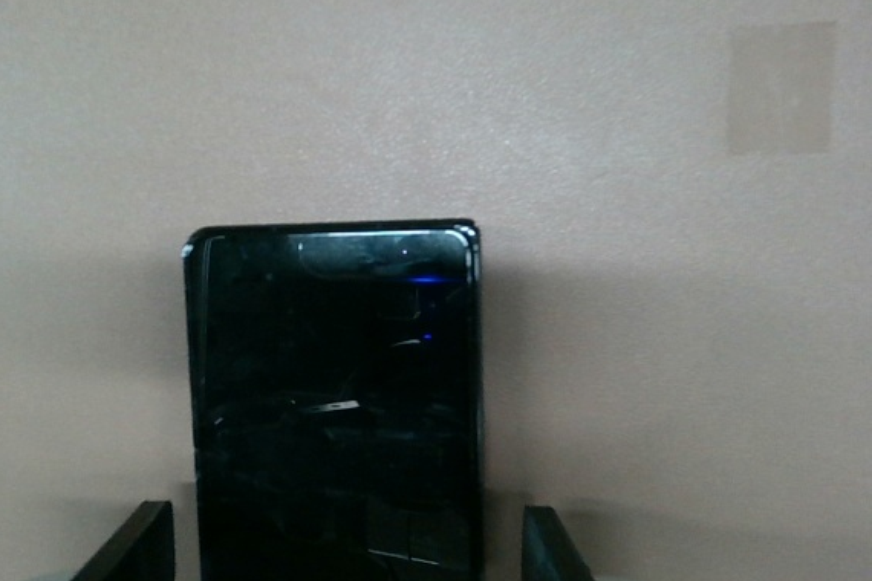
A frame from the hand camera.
* **jaw alignment to the black phone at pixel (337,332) (centimeters; positive means right and down):** (+0, -6)
